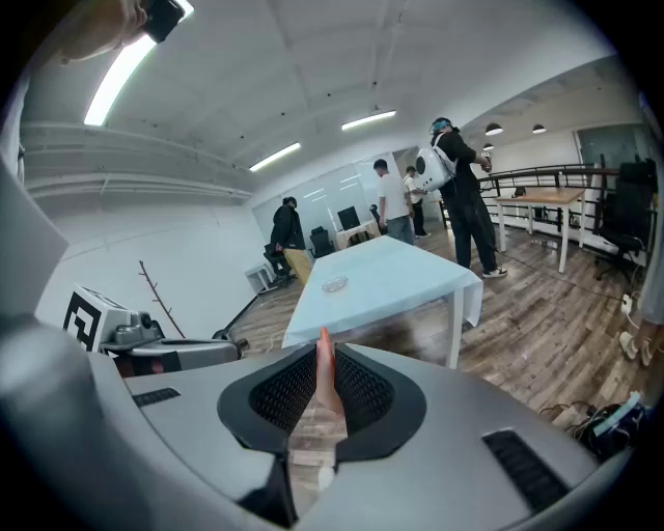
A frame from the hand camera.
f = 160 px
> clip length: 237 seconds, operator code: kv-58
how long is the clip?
237 seconds
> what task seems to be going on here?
it's not clear, but people seem to be trying out or recording with wearable gear and a gripper around a table.
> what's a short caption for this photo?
gripper view of a busy office
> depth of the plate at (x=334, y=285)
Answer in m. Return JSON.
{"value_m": 0.84}
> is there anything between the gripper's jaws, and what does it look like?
yes, there's a thin, pointed orange-pink thing between the jaws.
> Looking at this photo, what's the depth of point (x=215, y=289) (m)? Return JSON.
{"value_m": 2.47}
